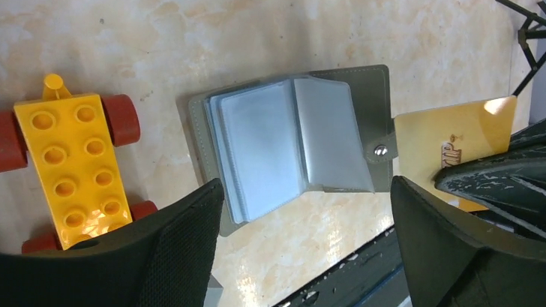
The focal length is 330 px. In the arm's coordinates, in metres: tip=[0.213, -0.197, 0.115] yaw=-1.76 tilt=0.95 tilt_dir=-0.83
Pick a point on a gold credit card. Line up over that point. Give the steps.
Gold credit card: at (448, 136)
Spot straight below the gripper: (220, 153)
Error right in the picture ≈ 0.060 m
Error up in the picture ≈ 0.021 m
Picture right, in the arm's axes = (cos(yaw), sin(yaw)) = (cos(-1.76), sin(-1.76)) = (-0.188, -0.982)
Picture up, in the arm's axes = (-sin(yaw), cos(yaw)) = (0.982, -0.188)
Move = error right × picture right + error up × picture up = 0.060 × (-0.188, -0.982) + 0.021 × (0.982, -0.188) = (0.009, -0.063) m
Target = tip + move = (0.213, -0.197) + (0.009, -0.063) = (0.222, -0.260) m
Distance to move = √(0.009² + (-0.063)²) = 0.064 m
Lined up to begin with (within 0.02 m)? 0.064 ≥ 0.02, so no
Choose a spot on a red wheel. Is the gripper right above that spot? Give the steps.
Red wheel: at (121, 115)
Spot straight below the gripper: (220, 153)
Error right in the picture ≈ -0.060 m
Error up in the picture ≈ 0.029 m
Picture right, in the arm's axes = (cos(yaw), sin(yaw)) = (cos(-1.76), sin(-1.76)) = (-0.188, -0.982)
Picture up, in the arm's axes = (-sin(yaw), cos(yaw)) = (0.982, -0.188)
Move = error right × picture right + error up × picture up = -0.060 × (-0.188, -0.982) + 0.029 × (0.982, -0.188) = (0.040, 0.053) m
Target = tip + move = (0.213, -0.197) + (0.040, 0.053) = (0.253, -0.144) m
Distance to move = √(0.040² + 0.053²) = 0.066 m
Lined up (within 0.02 m)? 0.066 ≥ 0.02, so no
